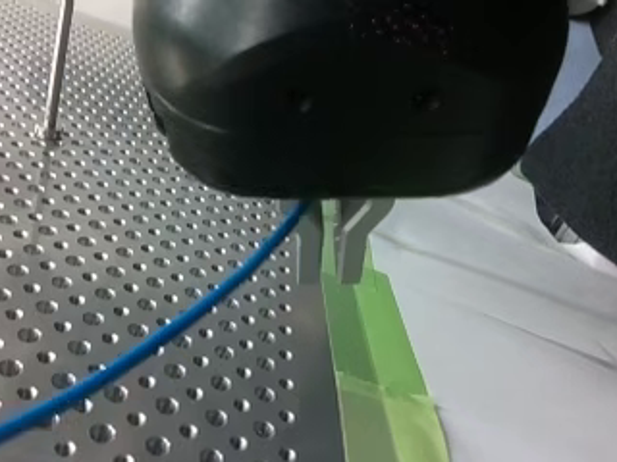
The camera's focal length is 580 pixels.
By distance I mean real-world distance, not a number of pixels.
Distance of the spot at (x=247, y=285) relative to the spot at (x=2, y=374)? around 138 mm
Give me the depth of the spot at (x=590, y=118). around 773 mm
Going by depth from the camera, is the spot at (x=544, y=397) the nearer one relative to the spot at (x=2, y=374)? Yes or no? no
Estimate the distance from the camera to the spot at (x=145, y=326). around 262 mm
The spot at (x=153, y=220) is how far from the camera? around 347 mm
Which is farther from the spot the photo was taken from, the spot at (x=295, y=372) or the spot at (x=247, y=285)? the spot at (x=247, y=285)
